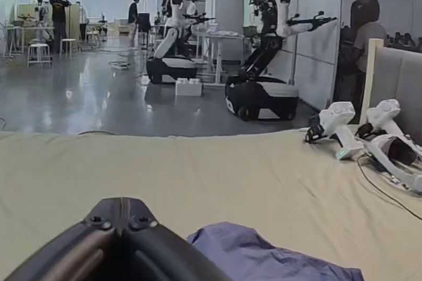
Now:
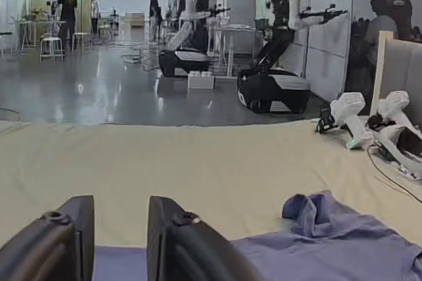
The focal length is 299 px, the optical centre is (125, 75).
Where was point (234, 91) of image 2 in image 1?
[222, 98]
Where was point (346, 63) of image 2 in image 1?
[335, 69]
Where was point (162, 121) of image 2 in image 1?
[149, 130]
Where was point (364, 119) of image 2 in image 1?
[354, 128]
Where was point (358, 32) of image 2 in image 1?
[347, 39]
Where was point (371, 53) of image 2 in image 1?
[361, 60]
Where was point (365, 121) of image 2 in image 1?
[355, 131]
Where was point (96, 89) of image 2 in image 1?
[84, 95]
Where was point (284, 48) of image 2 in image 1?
[272, 55]
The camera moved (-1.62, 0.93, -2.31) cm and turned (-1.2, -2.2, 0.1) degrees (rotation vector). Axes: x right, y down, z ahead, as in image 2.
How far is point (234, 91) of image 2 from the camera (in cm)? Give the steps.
Same point in image 1: (222, 98)
Lens distortion: too large to triangulate
Depth: about 340.6 cm
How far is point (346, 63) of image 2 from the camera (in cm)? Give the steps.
Same point in image 1: (335, 69)
Lens distortion: too large to triangulate
Depth: about 234.4 cm
